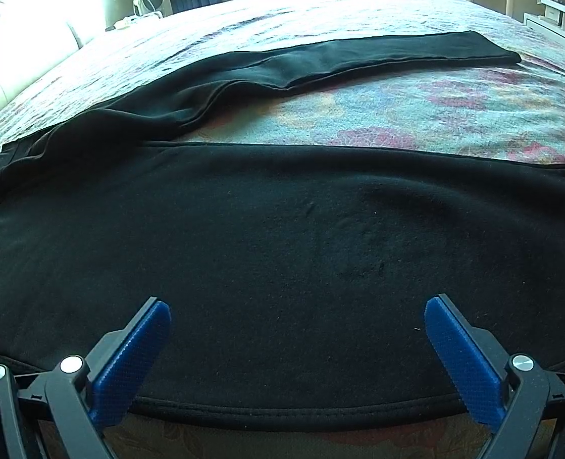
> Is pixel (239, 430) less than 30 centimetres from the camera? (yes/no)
yes
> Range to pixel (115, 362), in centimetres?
about 7.3 centimetres
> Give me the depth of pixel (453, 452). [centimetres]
about 10.0 centimetres
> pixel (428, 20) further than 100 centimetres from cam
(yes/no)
no
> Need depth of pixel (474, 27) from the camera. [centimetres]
about 51.2 centimetres
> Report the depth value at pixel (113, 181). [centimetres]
about 29.6 centimetres
